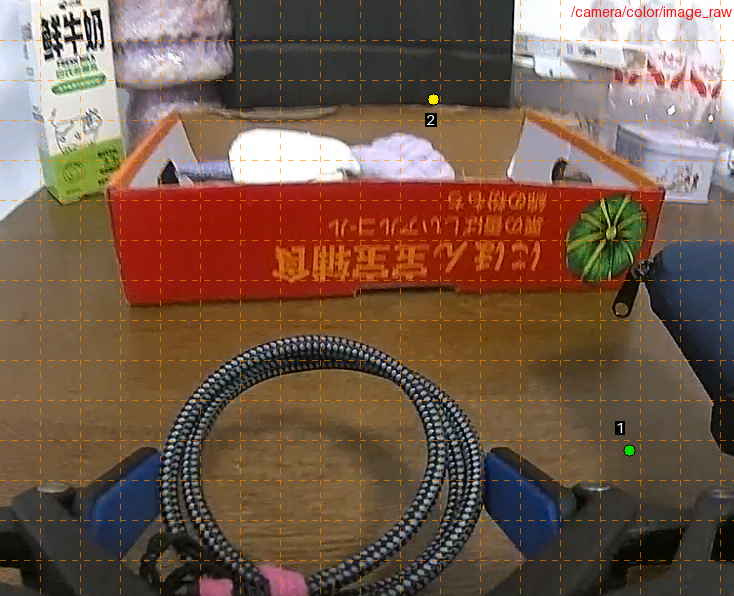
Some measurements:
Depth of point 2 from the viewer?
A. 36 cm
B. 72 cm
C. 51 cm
C
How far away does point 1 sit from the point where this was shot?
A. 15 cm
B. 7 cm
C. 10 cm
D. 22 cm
D
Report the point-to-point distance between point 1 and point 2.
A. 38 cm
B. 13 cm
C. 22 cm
A
